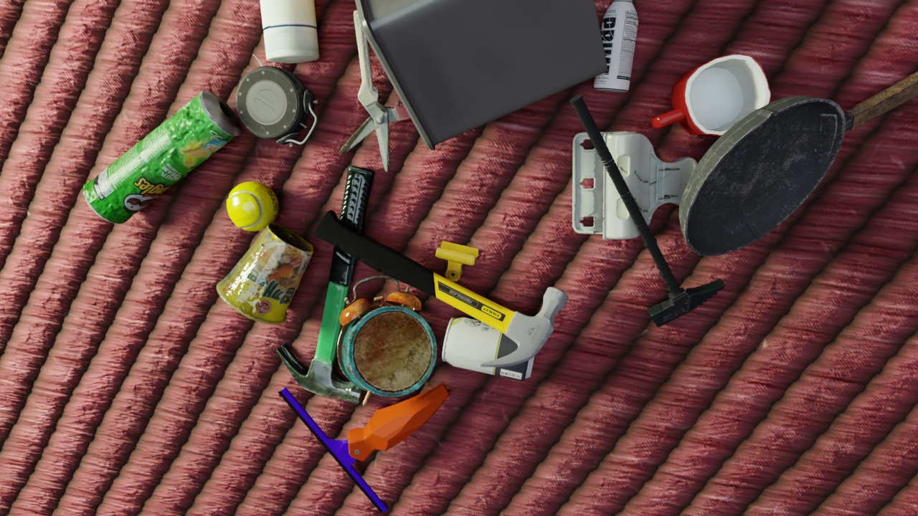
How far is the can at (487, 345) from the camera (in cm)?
84.7
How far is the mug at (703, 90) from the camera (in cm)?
73.0
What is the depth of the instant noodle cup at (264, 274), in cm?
86.7
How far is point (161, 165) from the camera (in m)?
0.83
